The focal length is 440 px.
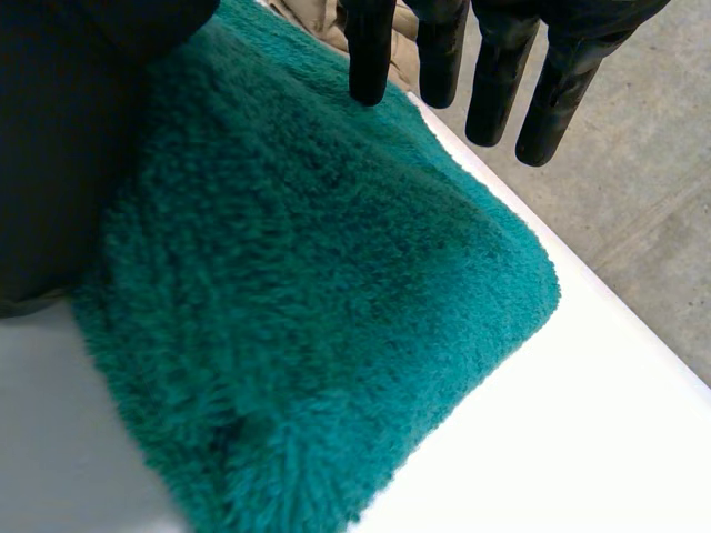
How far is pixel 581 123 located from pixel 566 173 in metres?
0.076

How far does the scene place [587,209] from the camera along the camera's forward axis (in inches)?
25.02

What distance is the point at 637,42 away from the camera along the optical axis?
605 millimetres

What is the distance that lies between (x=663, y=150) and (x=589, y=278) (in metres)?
0.208

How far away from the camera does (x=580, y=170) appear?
0.644 m

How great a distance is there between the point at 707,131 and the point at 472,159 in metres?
0.298

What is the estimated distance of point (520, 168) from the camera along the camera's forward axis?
70.3 cm

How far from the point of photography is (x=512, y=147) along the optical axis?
2.338 feet

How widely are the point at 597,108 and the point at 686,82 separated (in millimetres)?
104

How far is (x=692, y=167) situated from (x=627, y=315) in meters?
0.219

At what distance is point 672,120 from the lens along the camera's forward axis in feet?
1.881

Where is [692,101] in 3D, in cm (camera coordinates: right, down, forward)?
(44.1, -20.9, 56.1)

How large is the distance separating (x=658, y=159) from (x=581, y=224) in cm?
12.5

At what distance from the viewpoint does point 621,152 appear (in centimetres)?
61.0

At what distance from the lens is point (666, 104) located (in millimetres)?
579

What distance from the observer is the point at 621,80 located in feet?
2.017

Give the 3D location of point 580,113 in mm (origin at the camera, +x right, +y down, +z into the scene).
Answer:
(341, -222, 647)

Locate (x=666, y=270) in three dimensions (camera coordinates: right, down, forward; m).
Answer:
(0.412, 0.010, 0.569)
